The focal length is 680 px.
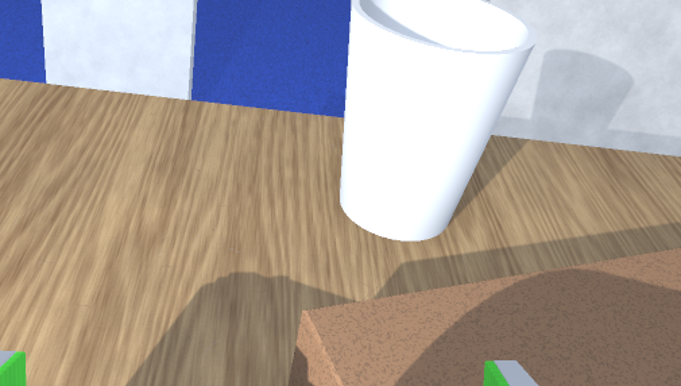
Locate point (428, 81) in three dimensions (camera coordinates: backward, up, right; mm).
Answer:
(-238, 39, 31)

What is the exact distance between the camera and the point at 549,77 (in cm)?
123.4

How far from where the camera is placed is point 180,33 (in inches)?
52.77

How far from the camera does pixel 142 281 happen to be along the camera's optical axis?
0.792 ft

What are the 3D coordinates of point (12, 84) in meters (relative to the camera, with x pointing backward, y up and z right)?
(-0.339, 0.056, -0.168)

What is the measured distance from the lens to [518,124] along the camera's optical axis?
1287mm

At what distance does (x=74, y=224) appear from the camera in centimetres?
26.0

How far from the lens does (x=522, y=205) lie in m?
0.327

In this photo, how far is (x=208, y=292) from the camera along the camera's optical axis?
0.243 meters

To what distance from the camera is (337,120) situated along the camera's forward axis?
366mm

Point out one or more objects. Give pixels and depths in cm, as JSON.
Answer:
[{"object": "cup", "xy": [422, 101], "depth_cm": 24.3}, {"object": "box", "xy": [592, 358], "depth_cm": 19.0}]
